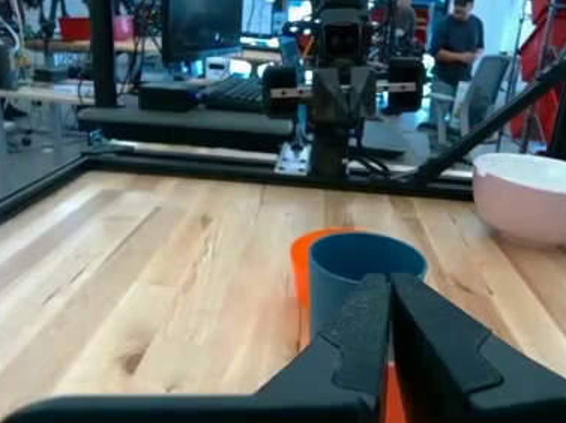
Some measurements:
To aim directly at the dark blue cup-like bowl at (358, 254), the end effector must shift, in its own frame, down.
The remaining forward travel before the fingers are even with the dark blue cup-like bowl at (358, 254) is 23.1 cm.
